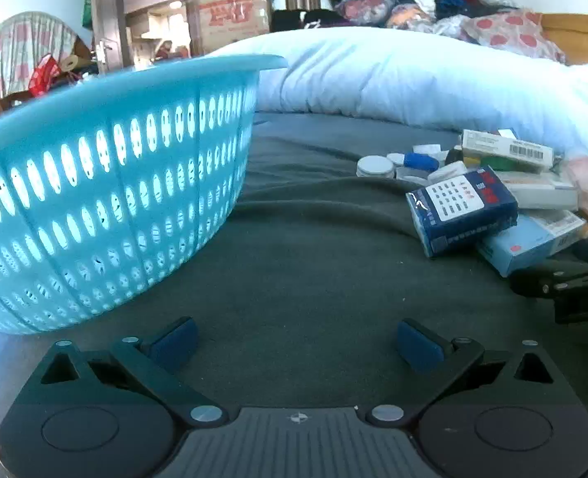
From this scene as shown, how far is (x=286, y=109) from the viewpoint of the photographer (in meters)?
0.646

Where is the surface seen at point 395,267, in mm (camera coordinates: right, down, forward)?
(63, 17, 185)

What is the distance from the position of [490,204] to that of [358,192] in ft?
0.405

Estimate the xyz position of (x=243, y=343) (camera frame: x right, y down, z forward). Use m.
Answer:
(-0.025, 0.050, 0.141)

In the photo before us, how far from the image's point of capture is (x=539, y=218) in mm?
186

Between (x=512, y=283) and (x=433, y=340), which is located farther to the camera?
(x=512, y=283)

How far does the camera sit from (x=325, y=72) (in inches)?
22.65

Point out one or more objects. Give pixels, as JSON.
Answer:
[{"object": "turquoise perforated basket", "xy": [98, 189]}]

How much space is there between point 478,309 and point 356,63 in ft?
1.881

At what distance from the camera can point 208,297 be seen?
0.170 m

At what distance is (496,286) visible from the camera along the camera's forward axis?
0.162 metres

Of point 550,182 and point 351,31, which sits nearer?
point 550,182

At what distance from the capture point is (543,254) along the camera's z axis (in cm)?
17.0

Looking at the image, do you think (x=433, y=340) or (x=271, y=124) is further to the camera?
(x=271, y=124)

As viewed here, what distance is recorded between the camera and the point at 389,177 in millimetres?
291

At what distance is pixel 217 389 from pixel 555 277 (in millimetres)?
185

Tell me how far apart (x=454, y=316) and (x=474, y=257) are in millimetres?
65

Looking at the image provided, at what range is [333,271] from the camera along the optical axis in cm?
18.4
